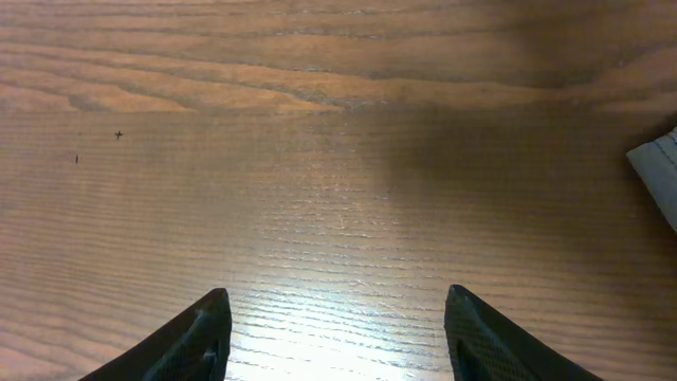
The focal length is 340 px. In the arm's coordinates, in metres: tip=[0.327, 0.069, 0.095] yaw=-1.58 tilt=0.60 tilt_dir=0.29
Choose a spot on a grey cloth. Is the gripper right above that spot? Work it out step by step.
Grey cloth: pixel (660, 168)
Where the gripper would land: (371, 275)
Gap right in the image ≈ 0.142 m
Gap up in the image ≈ 0.056 m
Image right, in the arm's axes = (cos(yaw), sin(yaw)) = (cos(-1.58), sin(-1.58)) = (-0.009, -1.000)
Image up, in the arm's axes = (-sin(yaw), cos(yaw)) = (1.000, -0.009)
Move = gap right * image right + gap up * image up = 0.142 * (-0.009, -1.000) + 0.056 * (1.000, -0.009) = (0.055, -0.143) m
Target = tip + move = (0.327, 0.069) + (0.055, -0.143) = (0.382, -0.074) m
Length of the move = sqrt(0.055^2 + (-0.143)^2) = 0.153 m
Lined up (within 0.02 m)? 0.153 >= 0.02, so no
